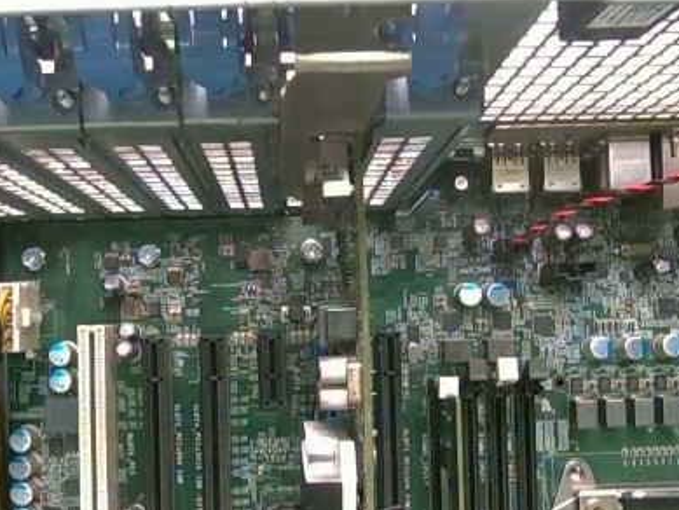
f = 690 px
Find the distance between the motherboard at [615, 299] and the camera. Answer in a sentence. Relative to the camera, the motherboard at [615, 299] sits at a depth of 0.26 meters.
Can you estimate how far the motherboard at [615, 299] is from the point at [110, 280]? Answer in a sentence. The actual distance between the point at [110, 280] and the motherboard at [615, 299] is close to 0.18 meters.
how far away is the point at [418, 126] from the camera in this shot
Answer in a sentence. The distance between the lens and the point at [418, 126] is 0.15 meters.
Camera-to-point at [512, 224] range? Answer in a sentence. The distance between the lens and the point at [512, 224] is 0.25 meters.
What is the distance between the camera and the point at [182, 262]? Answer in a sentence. From the viewpoint of this photo, the point at [182, 262] is 0.25 meters away.
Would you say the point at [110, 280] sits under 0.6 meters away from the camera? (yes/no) Yes
